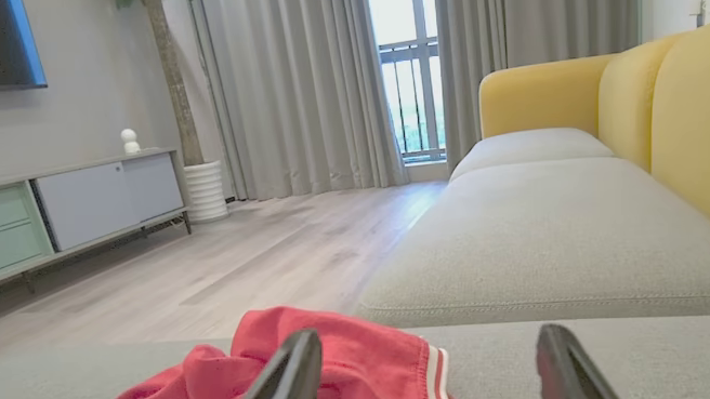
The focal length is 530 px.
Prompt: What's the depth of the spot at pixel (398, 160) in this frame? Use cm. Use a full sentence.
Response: The depth of the spot at pixel (398, 160) is 398cm.

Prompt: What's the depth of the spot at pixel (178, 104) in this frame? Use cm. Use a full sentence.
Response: The depth of the spot at pixel (178, 104) is 362cm.

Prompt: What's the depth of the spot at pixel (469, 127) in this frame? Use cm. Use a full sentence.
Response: The depth of the spot at pixel (469, 127) is 380cm.

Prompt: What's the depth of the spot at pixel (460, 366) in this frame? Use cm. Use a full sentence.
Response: The depth of the spot at pixel (460, 366) is 39cm.

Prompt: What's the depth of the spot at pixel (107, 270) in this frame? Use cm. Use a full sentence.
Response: The depth of the spot at pixel (107, 270) is 268cm.

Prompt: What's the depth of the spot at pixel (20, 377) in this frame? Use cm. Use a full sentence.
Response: The depth of the spot at pixel (20, 377) is 54cm.

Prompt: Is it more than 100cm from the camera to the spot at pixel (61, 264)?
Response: Yes

